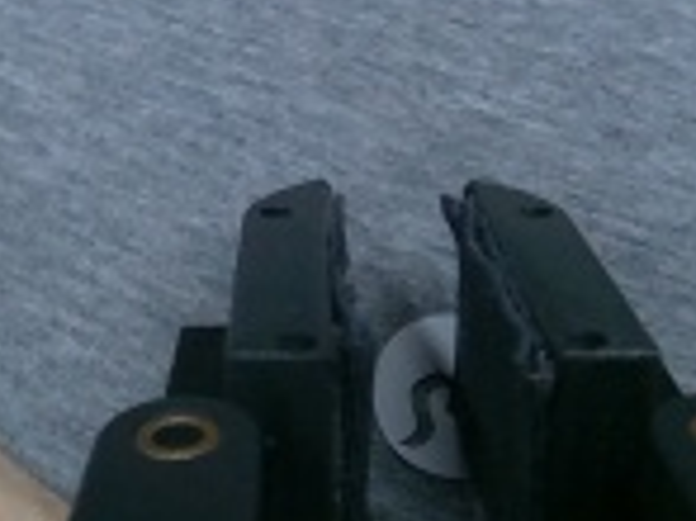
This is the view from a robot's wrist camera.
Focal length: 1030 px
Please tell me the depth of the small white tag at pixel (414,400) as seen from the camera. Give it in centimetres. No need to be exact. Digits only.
9
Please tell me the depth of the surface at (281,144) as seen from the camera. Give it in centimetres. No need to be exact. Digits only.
11
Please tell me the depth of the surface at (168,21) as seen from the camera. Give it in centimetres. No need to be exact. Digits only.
11
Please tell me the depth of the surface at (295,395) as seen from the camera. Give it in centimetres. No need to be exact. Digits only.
7
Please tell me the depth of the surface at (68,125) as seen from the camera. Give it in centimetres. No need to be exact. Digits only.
10
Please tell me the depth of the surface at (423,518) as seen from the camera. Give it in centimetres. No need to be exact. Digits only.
9
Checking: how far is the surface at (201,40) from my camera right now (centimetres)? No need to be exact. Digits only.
11
